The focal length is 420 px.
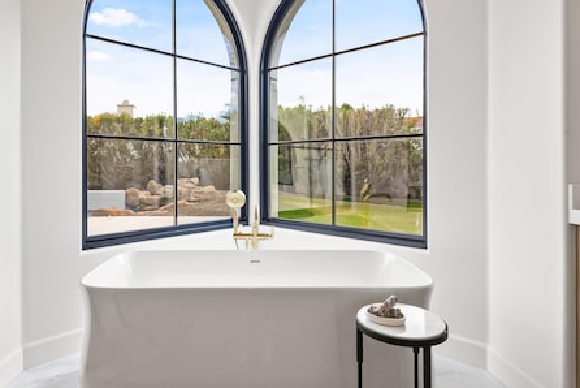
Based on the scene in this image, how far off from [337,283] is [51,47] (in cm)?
210

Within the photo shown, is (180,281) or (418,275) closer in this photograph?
(418,275)

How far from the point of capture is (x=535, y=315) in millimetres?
1991

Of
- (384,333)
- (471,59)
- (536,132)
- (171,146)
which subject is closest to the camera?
(384,333)

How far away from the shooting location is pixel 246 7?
3.21 meters

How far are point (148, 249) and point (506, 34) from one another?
232 cm

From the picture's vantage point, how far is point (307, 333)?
5.79 ft

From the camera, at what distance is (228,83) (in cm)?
327

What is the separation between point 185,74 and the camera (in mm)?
2971

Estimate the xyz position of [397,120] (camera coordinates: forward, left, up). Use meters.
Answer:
(2.72, -0.68, 0.48)

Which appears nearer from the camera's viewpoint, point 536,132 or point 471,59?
point 536,132

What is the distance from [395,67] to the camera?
8.87 ft

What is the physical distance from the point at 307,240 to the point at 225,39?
169 centimetres

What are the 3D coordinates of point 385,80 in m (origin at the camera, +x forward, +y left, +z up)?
(2.75, -0.62, 0.75)

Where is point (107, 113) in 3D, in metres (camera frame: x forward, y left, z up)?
(2.54, 1.17, 0.51)

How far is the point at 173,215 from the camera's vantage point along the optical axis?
2950 mm

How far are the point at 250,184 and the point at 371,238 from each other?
1069 millimetres

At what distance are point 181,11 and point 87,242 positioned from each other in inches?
68.5

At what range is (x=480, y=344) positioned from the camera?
92.7 inches

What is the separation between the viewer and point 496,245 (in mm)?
2262

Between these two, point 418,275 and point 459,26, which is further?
point 459,26

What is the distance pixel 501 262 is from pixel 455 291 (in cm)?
32

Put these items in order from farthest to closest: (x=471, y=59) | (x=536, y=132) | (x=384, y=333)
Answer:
(x=471, y=59), (x=536, y=132), (x=384, y=333)
